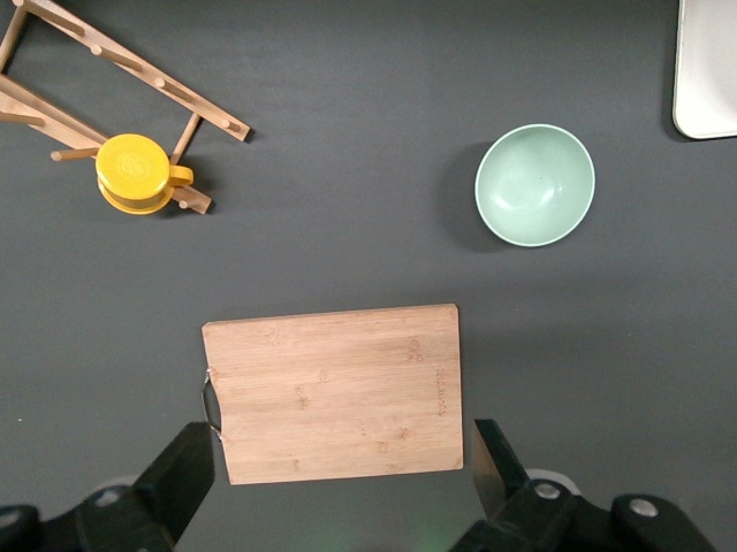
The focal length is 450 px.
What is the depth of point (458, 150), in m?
0.541
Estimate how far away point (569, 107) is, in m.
0.530
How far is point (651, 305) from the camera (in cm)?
58.4
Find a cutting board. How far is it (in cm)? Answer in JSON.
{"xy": [331, 396], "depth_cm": 59.5}
